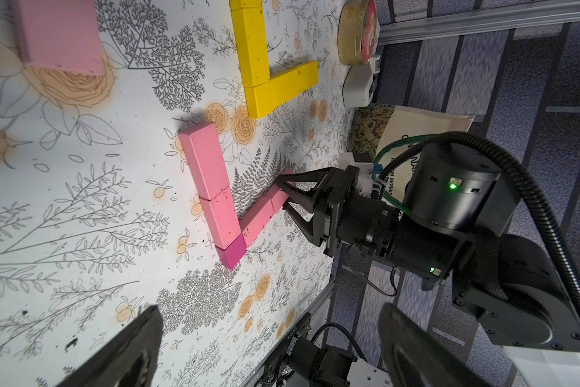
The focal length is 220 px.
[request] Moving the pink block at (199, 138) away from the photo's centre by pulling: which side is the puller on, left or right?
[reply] left
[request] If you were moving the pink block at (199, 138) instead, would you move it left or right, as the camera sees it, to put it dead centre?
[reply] right
